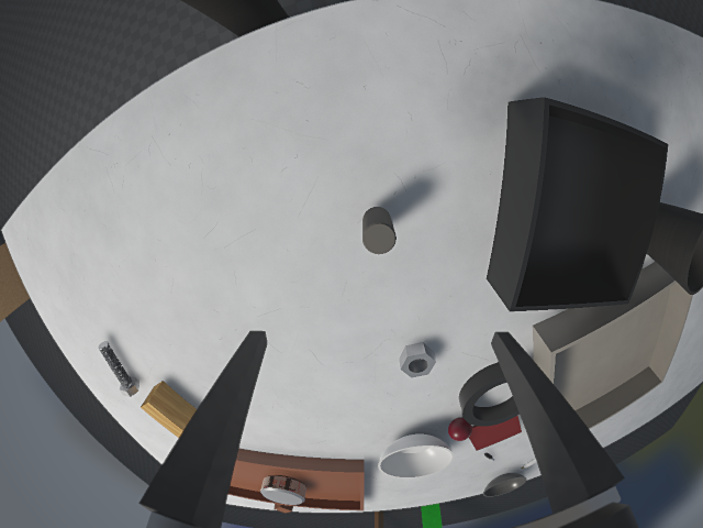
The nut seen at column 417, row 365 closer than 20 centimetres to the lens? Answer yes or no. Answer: no
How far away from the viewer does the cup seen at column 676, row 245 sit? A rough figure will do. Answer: 15 centimetres
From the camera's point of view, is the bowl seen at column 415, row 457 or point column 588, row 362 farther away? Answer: the bowl seen at column 415, row 457
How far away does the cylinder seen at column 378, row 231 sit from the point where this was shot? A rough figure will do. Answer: 20 centimetres
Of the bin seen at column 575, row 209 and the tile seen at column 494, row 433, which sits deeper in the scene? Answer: the tile
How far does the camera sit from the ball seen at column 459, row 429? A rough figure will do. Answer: 32 centimetres
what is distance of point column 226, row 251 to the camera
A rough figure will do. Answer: 26 centimetres
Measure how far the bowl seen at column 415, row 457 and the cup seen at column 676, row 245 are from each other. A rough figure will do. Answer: 43 centimetres
